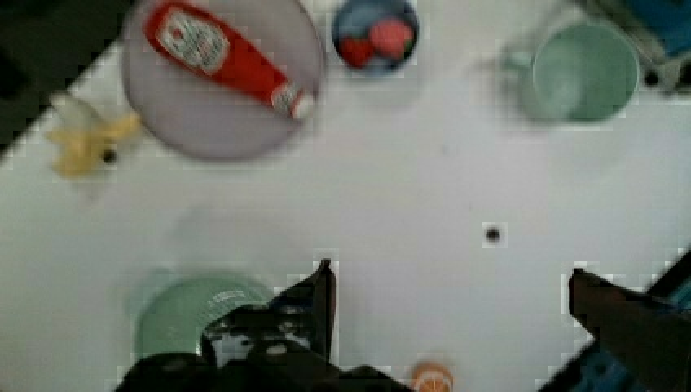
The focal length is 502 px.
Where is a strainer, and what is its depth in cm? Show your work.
Pixel: (178, 314)
Edges: (135, 351), (242, 276)
Size in the image = √((242 − 135)² + (351 − 276)²) = 131 px
True size ≈ 16.7 cm
Depth = focal length × true size / size in the image = 502 × 16.7 / 131 = 64.0 cm
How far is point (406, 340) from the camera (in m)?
0.651
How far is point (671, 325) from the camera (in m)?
0.120
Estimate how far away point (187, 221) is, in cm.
65.7
